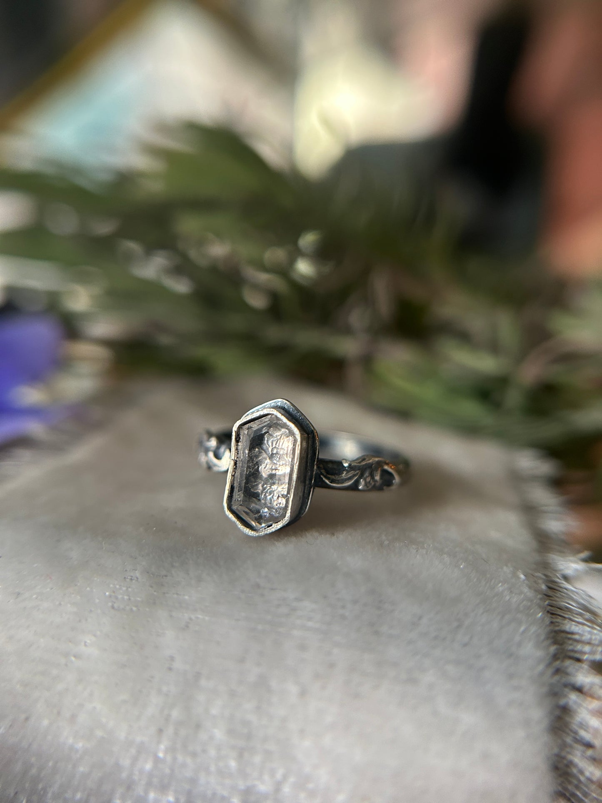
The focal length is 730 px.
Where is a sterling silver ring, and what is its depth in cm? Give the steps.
Pixel: (291, 465)
Edge pixels: (202, 465), (408, 463)
Apparent size = sqrt((408 - 202)^2 + (465 - 463)^2) = 206 px
Physical size ≈ 2.0 cm
Distance from the camera = focal length * physical size / apparent size = 730 * 2.0 / 206 = 7.1 cm
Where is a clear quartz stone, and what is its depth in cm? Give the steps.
Pixel: (263, 471)
Edge pixels: (256, 529), (271, 414)
Apparent size = sqrt((271 - 256)^2 + (529 - 414)^2) = 116 px
Physical size ≈ 1.1 cm
Distance from the camera = focal length * physical size / apparent size = 730 * 1.1 / 116 = 6.9 cm
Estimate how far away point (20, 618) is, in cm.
5.6
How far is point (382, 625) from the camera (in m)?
0.06
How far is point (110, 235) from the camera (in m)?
0.10
